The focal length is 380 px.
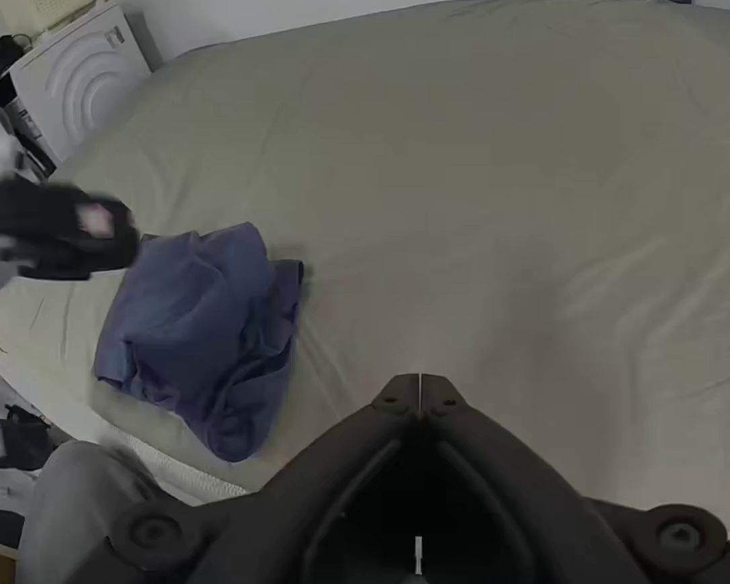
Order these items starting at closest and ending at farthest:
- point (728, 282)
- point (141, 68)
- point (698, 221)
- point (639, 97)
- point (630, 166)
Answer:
point (728, 282)
point (698, 221)
point (630, 166)
point (639, 97)
point (141, 68)

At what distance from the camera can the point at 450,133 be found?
17.13 inches

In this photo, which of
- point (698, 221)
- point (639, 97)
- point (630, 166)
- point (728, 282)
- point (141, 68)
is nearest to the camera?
point (728, 282)

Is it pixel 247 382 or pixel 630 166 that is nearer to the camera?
pixel 247 382

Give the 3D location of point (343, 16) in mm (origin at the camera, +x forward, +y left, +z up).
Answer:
(1004, 98, 868)

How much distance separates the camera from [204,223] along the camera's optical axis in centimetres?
46.4

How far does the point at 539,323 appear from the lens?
278mm

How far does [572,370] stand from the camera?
25.2 centimetres

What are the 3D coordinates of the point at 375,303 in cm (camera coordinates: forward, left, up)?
(33.1, -0.9, -1.0)

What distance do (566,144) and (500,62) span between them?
0.862 feet

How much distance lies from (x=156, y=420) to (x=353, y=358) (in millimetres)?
205

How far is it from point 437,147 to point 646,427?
0.369 m

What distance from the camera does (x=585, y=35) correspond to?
52.8 centimetres

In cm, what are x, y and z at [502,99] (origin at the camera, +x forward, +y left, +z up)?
(45.5, -18.8, 26.4)

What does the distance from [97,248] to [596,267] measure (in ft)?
1.259

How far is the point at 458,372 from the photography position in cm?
27.8

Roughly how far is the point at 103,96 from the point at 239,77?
727 millimetres

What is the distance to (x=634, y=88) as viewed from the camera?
15.59 inches

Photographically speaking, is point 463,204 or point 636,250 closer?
point 636,250

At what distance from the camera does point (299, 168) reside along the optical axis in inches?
18.58

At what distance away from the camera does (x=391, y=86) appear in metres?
0.550

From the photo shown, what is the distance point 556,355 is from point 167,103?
3.270ft

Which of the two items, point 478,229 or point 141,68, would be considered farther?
point 141,68
